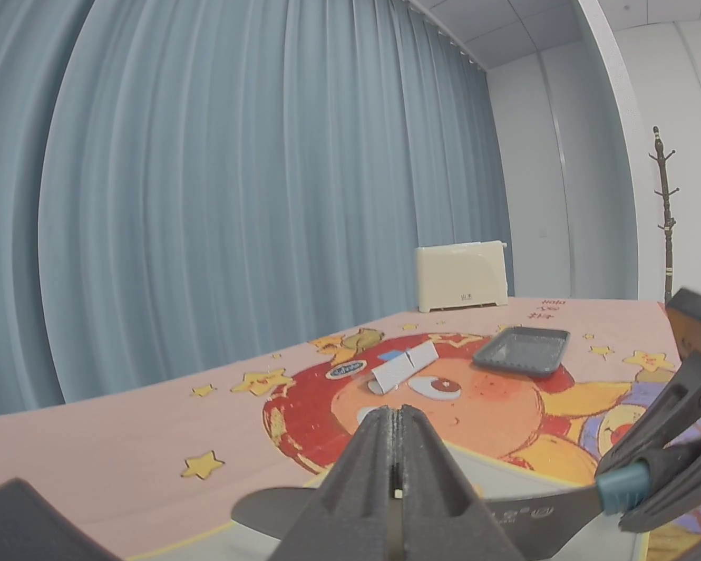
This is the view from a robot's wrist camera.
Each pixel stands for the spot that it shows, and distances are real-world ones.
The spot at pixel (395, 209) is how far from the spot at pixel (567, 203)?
1.94 metres

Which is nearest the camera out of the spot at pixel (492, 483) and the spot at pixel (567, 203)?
the spot at pixel (492, 483)

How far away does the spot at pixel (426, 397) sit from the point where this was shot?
0.27 metres

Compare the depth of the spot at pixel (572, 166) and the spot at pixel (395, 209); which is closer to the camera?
the spot at pixel (395, 209)

